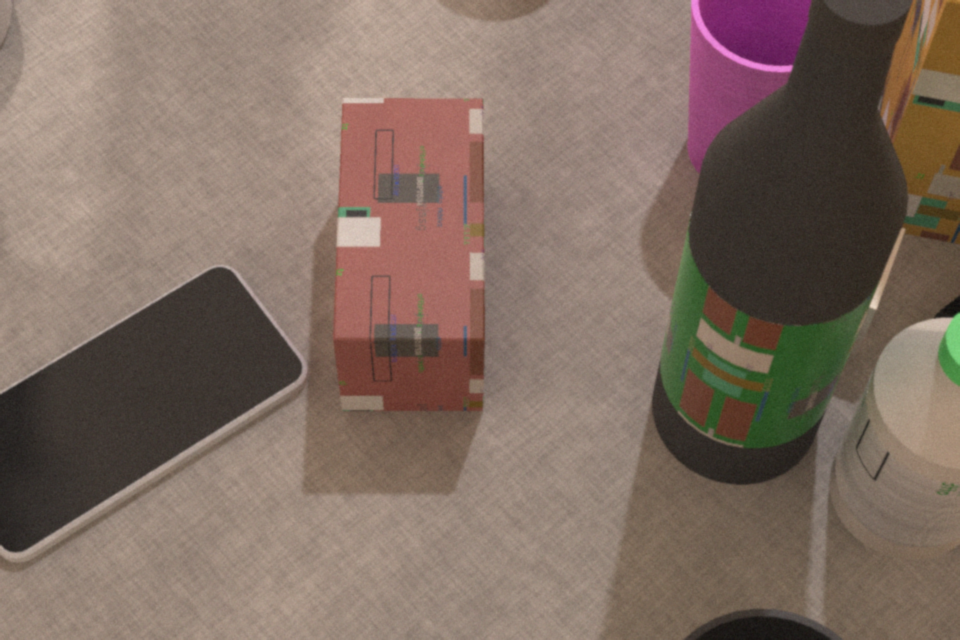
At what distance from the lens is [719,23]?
2.753 ft

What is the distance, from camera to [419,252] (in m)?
0.777

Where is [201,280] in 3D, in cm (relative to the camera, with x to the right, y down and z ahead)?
(-13.0, -1.8, 84.1)

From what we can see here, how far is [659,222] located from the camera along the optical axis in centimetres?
86.8

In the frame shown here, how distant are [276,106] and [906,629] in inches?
15.41

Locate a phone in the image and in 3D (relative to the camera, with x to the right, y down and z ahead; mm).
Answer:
[136,406], at (-154, 39, 810)

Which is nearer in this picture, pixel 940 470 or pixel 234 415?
pixel 940 470

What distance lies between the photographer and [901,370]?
709mm

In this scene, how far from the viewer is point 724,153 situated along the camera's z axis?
0.645m

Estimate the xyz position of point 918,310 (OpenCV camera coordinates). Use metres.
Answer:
(0.206, -0.004, 0.847)

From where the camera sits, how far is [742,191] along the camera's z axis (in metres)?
0.634

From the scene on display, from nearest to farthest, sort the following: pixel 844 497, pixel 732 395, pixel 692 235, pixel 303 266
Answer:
pixel 692 235 → pixel 732 395 → pixel 844 497 → pixel 303 266

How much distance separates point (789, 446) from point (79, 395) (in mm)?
316

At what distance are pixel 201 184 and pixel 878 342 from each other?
0.331 m

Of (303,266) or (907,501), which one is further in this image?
(303,266)

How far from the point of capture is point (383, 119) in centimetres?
81.0

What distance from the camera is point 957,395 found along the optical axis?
0.690 metres

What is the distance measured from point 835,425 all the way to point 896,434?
0.111m
